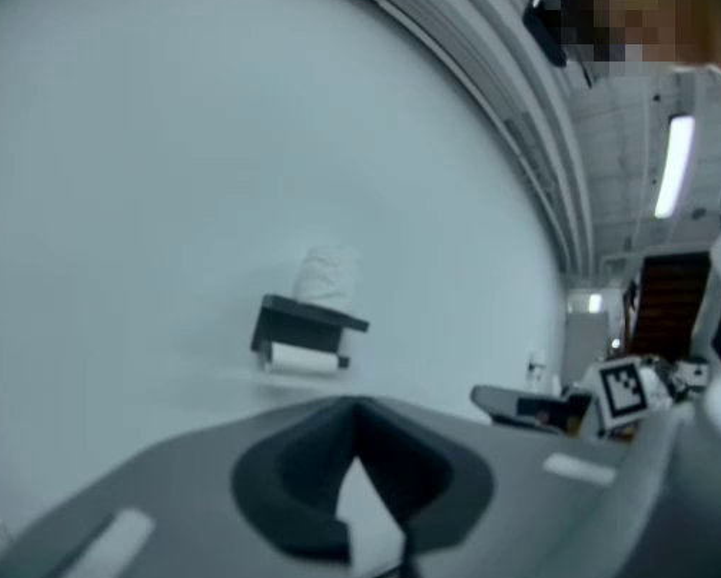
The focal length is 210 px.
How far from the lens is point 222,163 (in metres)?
0.322

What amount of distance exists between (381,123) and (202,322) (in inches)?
27.20

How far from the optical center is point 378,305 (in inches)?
20.19

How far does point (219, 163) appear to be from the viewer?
0.319 m

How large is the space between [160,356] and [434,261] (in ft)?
2.289

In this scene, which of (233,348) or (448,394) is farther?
(448,394)

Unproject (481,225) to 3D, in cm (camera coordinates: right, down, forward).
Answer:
(54.1, -28.5, 87.8)

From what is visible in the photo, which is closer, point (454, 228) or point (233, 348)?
point (233, 348)

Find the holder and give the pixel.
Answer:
[308,319]

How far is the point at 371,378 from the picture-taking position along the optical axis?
492mm

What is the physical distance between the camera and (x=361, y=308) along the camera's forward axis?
48.4 cm

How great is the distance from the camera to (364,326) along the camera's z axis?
14.83 inches

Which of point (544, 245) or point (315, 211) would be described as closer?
point (315, 211)

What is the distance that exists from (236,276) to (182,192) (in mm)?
178

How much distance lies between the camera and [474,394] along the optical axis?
20.7 cm

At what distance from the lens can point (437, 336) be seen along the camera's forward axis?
2.105ft

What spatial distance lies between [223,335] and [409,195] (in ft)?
1.933

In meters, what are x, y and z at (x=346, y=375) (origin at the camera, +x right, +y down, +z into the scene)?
(-0.029, 0.191, 0.454)

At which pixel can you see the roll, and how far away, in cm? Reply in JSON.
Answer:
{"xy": [325, 273], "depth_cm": 32.7}
